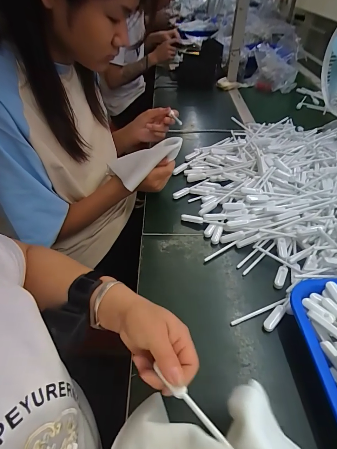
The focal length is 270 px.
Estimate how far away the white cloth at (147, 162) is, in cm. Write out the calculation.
Edges: (122, 183), (181, 137)
Real span ≈ 14.4 cm
Span in pixels = sqrt((181 - 122)^2 + (183 - 137)^2) = 75 px
Depth = focal length * real span / span in pixels = 270 * 14.4 / 75 = 51.8 cm
